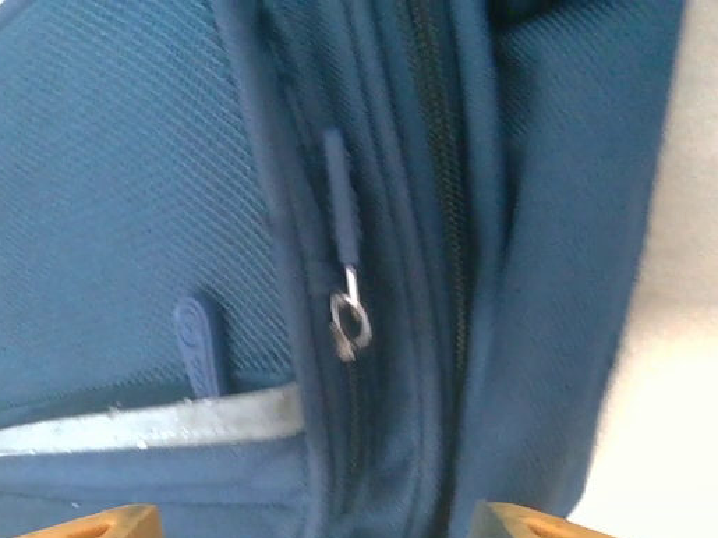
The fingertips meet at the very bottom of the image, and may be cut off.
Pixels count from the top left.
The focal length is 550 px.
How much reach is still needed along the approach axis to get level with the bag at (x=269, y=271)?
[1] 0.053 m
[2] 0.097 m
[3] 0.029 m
3
